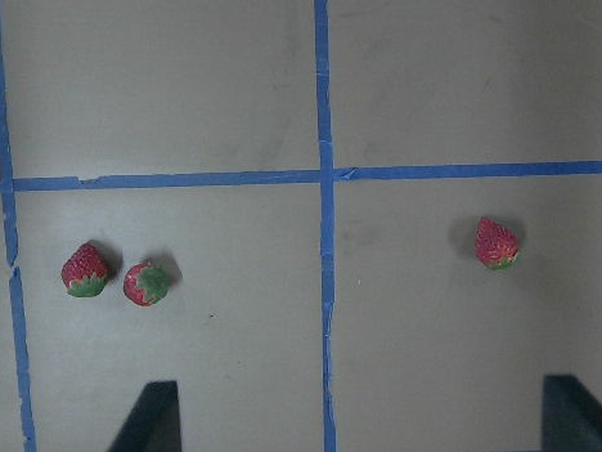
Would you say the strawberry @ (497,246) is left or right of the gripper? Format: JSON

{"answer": "right"}

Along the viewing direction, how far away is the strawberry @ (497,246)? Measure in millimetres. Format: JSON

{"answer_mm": 439}

